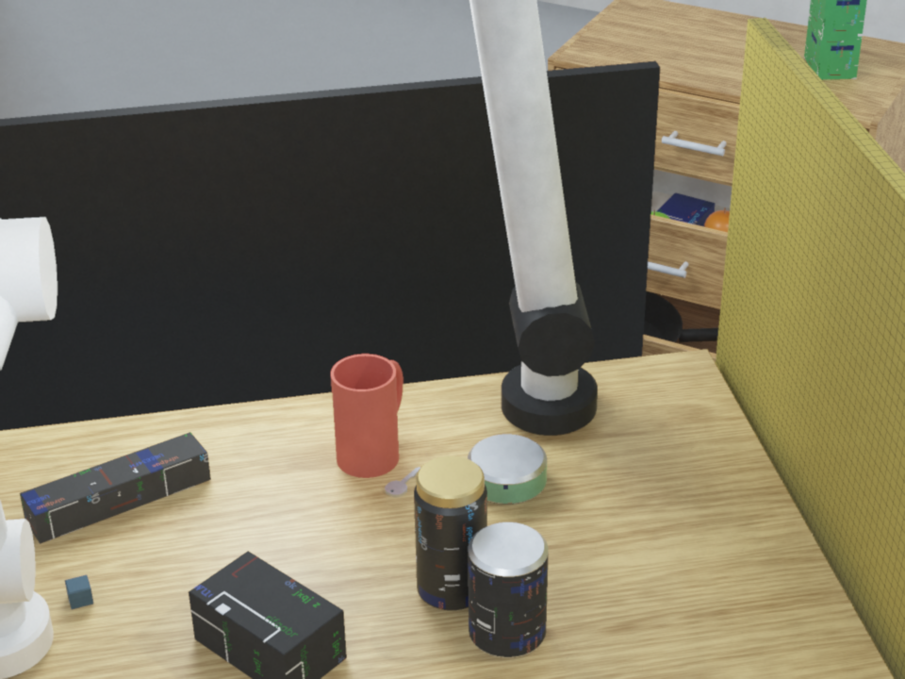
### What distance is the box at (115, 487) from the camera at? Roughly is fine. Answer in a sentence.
The distance from the camera to the box at (115, 487) comes out to 1.7m.

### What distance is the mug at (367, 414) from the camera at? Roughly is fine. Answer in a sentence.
The distance from the camera to the mug at (367, 414) comes out to 1.7m.

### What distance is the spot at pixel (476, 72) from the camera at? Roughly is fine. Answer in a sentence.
The distance from the camera to the spot at pixel (476, 72) comes out to 4.4m.

